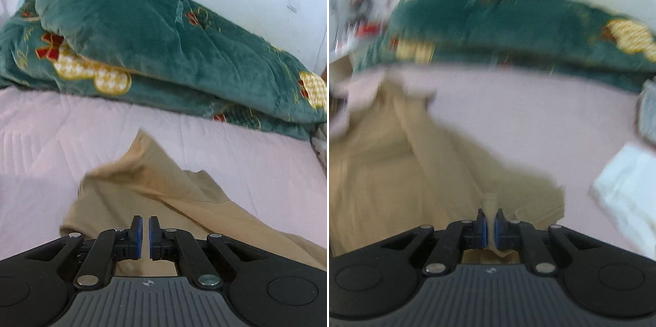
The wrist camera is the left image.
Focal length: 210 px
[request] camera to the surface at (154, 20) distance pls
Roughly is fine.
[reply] approximately 43 centimetres
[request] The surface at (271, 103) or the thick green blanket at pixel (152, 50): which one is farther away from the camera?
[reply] the surface at (271, 103)
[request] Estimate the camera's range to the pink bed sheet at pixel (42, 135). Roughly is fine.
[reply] approximately 35 centimetres
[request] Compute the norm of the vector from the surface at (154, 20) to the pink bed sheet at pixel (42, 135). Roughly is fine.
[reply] approximately 38 centimetres
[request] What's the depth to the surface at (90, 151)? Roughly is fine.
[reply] approximately 35 centimetres
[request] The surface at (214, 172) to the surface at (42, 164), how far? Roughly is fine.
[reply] approximately 32 centimetres
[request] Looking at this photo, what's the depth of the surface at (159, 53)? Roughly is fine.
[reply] approximately 43 centimetres
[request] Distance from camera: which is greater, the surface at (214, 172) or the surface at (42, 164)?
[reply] the surface at (214, 172)
